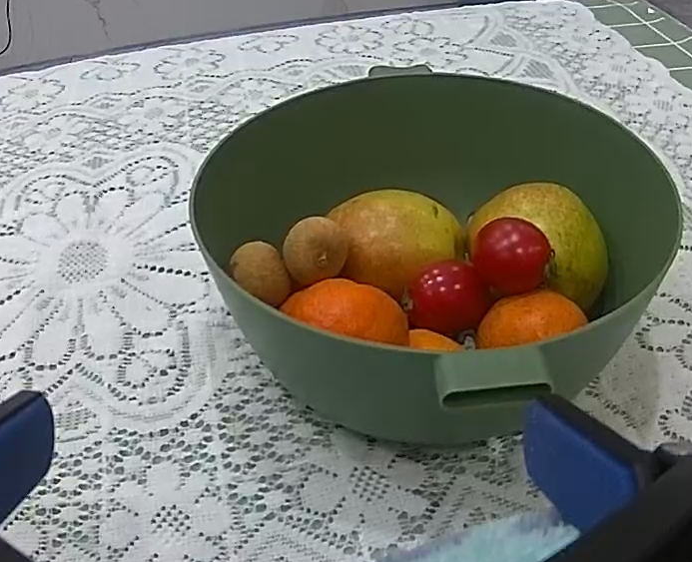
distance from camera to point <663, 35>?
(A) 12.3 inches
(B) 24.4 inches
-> B
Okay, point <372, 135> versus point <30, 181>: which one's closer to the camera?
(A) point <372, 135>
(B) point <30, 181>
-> A
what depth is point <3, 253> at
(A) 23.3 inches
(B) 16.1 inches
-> B
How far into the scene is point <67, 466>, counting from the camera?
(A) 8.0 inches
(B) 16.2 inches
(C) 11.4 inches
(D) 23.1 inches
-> C
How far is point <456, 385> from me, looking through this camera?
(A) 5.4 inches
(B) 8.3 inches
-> B
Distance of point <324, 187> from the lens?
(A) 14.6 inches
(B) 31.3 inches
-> A
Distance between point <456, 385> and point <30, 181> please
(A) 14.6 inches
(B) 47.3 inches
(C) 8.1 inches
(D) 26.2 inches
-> A
